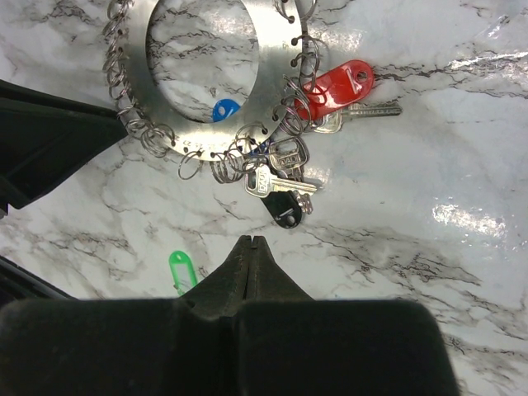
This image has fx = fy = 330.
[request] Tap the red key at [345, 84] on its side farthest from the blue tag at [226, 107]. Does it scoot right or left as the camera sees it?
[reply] left
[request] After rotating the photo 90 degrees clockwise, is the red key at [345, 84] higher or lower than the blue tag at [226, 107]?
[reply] lower
